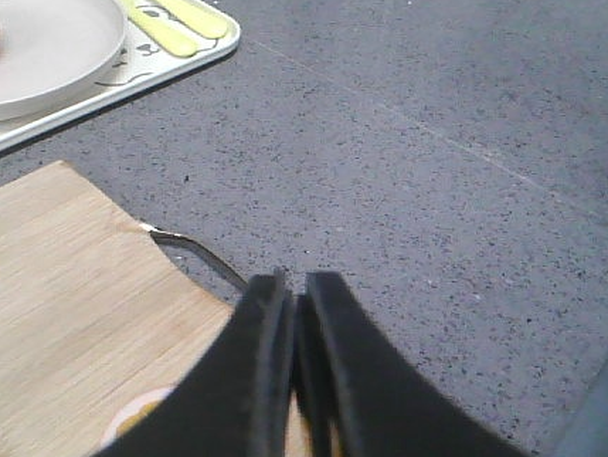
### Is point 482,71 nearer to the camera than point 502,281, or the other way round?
Point 502,281.

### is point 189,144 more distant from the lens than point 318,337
Yes.

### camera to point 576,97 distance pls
526 mm.

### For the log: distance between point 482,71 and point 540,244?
190 mm.

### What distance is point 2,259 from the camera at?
350 mm.

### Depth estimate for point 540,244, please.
407 mm.

